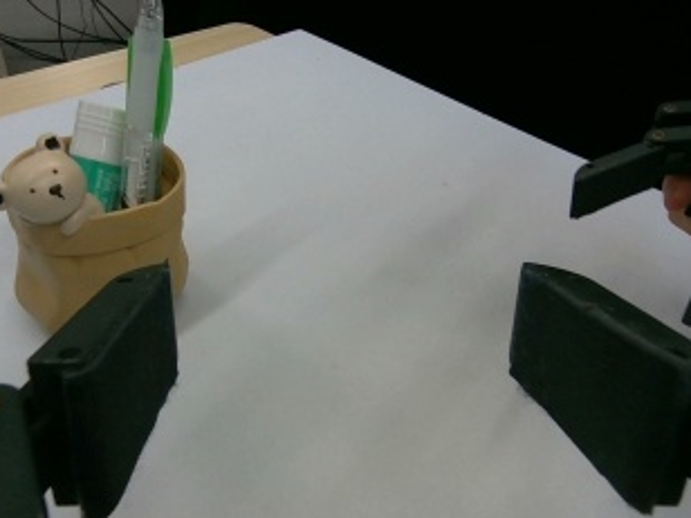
farther item, pixel (153, 227) vs pixel (198, 19):
Pixel (198, 19)
the cup at (99, 252) depth (from camera):
19.9 centimetres
shallower of pixel (117, 59) and pixel (200, 180):
Pixel (200, 180)
sensor-to-pixel (436, 205) distance:
38.7 centimetres
distance between pixel (200, 180) and the cup at (99, 252):
15.6 centimetres
pixel (133, 86) compared to pixel (409, 460), nearer:
Pixel (133, 86)
pixel (117, 59) to pixel (409, 460) straight line:
48.2 centimetres
